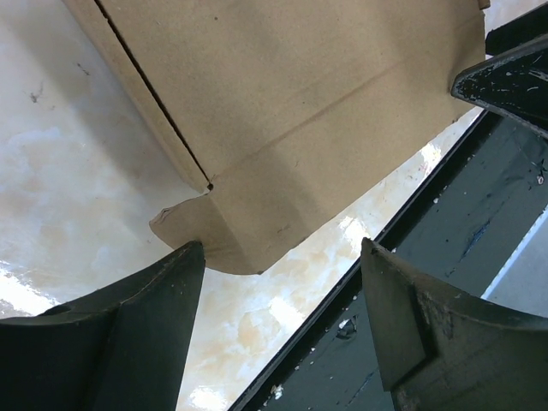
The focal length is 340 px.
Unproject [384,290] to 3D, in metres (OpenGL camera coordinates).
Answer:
(0.036, -0.028, -0.112)

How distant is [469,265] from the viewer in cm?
28.9

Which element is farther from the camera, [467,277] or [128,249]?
[467,277]

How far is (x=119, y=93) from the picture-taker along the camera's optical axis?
6.15 inches

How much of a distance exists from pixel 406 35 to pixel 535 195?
247 millimetres

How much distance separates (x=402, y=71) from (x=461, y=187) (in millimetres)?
152

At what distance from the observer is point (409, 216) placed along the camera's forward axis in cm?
25.8

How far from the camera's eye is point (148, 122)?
0.127 meters

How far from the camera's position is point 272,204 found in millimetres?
144

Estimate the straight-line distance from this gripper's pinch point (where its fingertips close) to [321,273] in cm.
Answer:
8.9

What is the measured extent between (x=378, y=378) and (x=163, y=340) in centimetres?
22.4

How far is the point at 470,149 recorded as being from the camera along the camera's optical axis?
0.889ft

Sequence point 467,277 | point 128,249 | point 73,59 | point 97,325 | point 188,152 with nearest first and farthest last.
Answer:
1. point 97,325
2. point 188,152
3. point 73,59
4. point 128,249
5. point 467,277

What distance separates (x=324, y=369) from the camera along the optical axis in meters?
0.245

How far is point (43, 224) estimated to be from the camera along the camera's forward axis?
153 mm

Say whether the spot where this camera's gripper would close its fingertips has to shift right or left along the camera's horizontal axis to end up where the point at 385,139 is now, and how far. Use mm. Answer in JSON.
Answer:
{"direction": "right", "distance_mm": 52}

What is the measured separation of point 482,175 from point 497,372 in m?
0.266

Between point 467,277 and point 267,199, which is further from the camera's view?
point 467,277

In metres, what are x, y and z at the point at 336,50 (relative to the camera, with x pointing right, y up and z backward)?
(0.025, 0.067, -0.143)

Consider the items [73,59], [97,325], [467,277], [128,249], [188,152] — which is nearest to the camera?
[97,325]

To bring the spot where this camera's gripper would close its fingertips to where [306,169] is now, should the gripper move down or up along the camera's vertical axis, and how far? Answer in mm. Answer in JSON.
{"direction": "up", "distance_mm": 35}

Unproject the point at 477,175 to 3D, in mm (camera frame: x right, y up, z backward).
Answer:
(166, 25, -277)

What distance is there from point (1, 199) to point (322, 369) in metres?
0.220

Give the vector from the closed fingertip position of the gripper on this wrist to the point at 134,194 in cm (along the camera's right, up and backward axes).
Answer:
(-7.3, 2.5, -1.8)

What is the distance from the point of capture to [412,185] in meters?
0.251

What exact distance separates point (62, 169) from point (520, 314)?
176 mm

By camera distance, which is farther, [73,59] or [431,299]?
[73,59]
